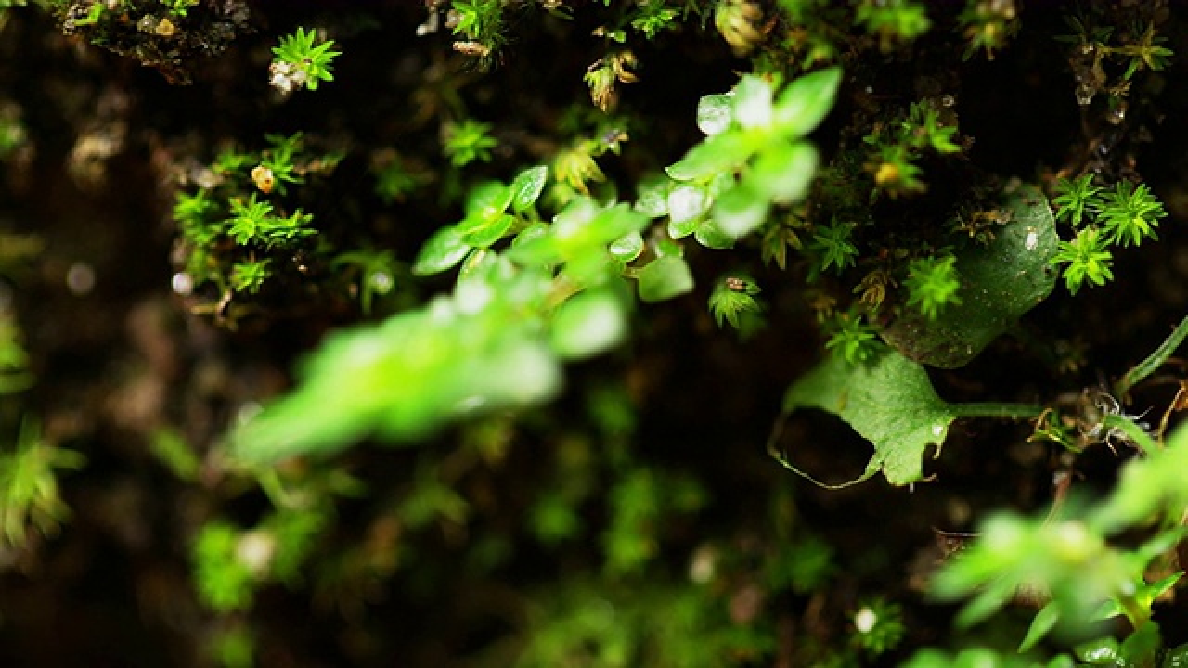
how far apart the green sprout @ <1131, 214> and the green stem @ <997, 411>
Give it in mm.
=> about 21 mm
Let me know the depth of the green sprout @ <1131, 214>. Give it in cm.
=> about 12.3 cm
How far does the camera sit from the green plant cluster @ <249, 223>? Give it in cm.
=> about 13.2 cm
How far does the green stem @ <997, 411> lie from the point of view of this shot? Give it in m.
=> about 0.129 m
